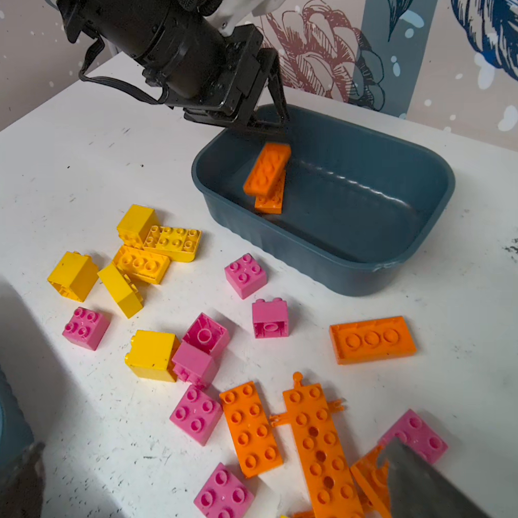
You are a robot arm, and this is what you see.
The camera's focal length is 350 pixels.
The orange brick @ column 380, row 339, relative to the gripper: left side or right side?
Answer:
Right
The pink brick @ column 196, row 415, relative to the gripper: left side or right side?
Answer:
Left
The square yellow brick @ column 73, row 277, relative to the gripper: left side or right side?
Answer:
Left
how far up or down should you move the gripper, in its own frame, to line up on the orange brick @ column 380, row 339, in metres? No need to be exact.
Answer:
Down by 0.10 metres
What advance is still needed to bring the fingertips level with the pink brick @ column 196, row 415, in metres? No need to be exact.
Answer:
0.14 metres
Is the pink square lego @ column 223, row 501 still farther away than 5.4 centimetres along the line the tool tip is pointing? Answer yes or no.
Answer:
Yes
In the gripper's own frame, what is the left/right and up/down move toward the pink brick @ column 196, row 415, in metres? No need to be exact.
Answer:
Left by 0.01 metres / down by 0.14 metres
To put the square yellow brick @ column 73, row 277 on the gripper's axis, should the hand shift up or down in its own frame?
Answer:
Down
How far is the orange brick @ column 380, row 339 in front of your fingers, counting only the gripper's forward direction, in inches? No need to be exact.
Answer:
7 inches
